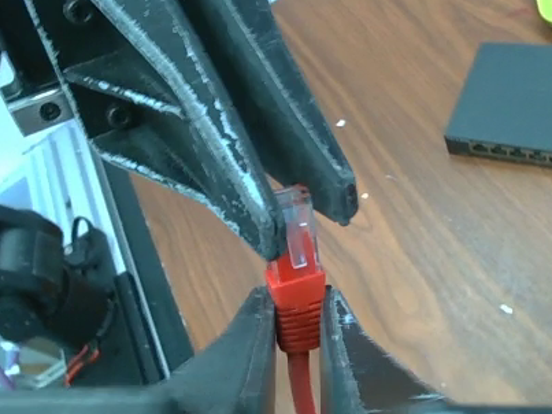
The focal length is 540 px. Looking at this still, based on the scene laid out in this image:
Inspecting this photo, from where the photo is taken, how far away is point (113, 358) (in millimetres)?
477

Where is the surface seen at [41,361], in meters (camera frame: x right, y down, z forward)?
(-0.223, 0.147, 0.516)

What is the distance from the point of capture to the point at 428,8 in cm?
53.9

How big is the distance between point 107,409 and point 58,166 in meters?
0.685

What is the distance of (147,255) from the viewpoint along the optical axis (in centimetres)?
53.8

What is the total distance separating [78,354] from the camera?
1.597ft

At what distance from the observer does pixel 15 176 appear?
702 mm

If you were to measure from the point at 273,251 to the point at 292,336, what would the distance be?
0.025m

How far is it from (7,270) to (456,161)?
354 mm

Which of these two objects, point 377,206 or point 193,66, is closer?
point 193,66

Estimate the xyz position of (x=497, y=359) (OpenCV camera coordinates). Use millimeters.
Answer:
(150, 103, 350)

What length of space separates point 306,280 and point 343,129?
400 mm

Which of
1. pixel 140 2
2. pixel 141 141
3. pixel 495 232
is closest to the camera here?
pixel 140 2

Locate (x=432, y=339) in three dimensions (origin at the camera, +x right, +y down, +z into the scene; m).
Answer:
(0.112, 0.095, 0.376)

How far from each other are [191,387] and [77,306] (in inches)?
16.29

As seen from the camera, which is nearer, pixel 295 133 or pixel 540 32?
pixel 295 133

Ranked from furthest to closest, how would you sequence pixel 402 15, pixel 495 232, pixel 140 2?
pixel 402 15 → pixel 495 232 → pixel 140 2

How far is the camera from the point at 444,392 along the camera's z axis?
1.163ft

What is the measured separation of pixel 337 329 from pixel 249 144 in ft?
0.139

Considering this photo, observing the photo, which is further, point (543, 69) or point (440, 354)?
point (543, 69)

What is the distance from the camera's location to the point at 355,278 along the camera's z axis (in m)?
0.426

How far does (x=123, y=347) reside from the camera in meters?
0.477

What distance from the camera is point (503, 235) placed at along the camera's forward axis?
0.391 meters
